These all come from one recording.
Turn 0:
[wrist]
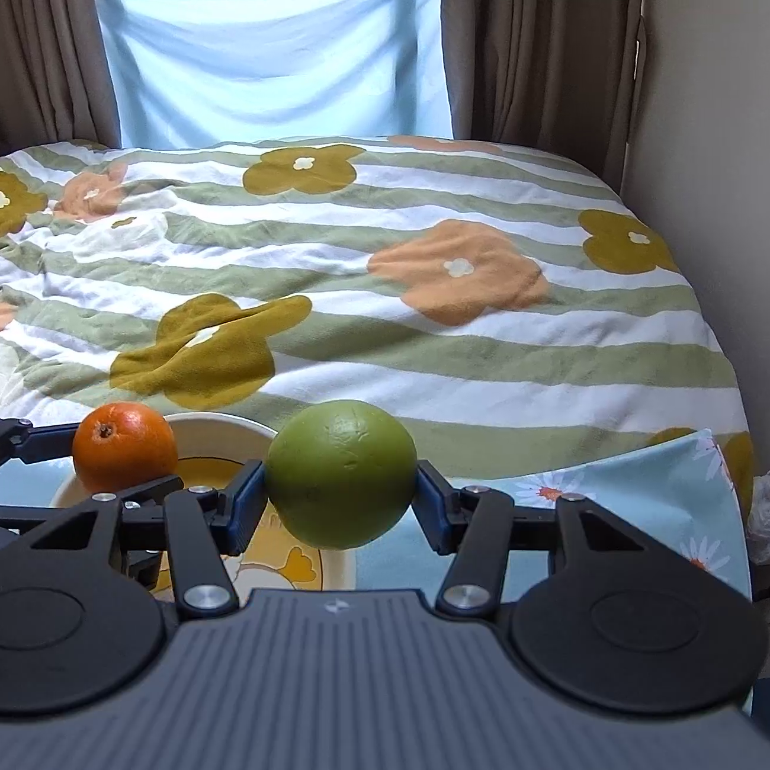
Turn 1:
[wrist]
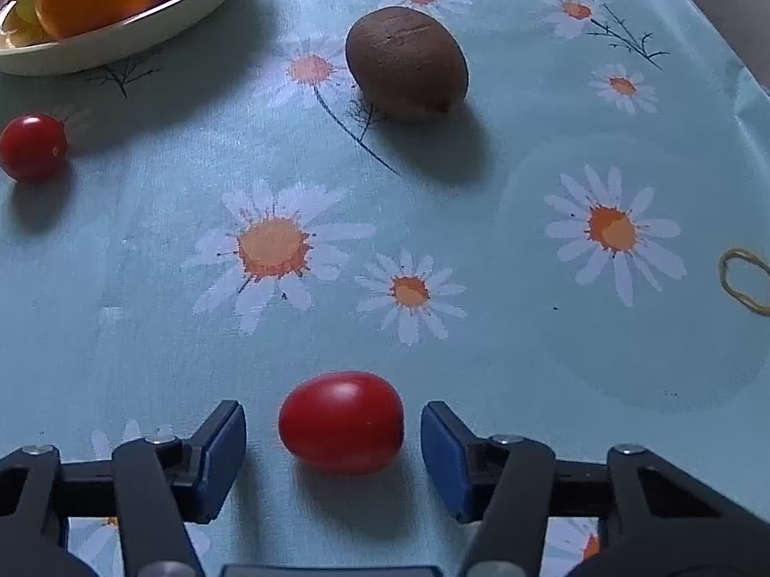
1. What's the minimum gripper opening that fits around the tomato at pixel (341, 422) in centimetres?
3.1 centimetres
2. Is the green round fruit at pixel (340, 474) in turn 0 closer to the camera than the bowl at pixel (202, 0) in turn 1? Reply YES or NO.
YES
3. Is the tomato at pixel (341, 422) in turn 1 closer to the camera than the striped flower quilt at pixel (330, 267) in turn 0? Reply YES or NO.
YES
